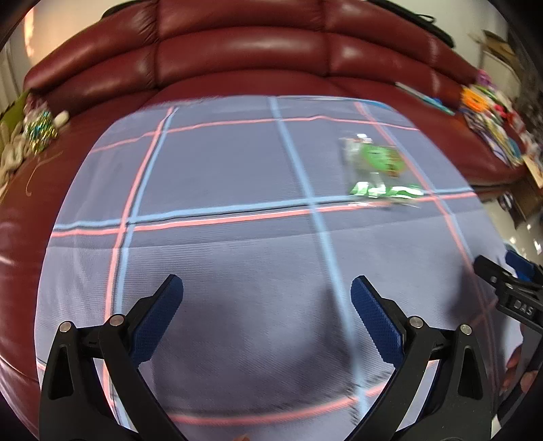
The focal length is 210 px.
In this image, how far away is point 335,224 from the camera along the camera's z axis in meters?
0.17

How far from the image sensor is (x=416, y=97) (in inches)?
24.76

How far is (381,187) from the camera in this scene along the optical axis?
18.0 cm

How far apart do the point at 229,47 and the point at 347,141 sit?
0.73m

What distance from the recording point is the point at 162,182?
0.648 feet

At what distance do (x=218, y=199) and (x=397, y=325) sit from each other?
0.541ft

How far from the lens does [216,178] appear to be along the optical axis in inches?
7.89

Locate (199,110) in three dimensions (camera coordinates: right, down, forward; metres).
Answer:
(-0.106, -0.178, 0.293)

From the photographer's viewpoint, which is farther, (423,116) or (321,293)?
(423,116)

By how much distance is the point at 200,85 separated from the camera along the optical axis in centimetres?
54.7

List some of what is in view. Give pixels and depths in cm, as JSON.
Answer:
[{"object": "checked cloth", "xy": [221, 265], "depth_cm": 14.8}]

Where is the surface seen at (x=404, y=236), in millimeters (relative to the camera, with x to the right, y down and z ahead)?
(129, 16, 163)

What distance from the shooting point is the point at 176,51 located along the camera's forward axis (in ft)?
1.88

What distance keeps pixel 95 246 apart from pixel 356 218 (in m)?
0.25

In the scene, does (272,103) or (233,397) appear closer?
(233,397)

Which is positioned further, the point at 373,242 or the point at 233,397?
the point at 373,242

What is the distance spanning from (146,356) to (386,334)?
0.10m

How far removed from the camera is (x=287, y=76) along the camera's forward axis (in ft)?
2.02
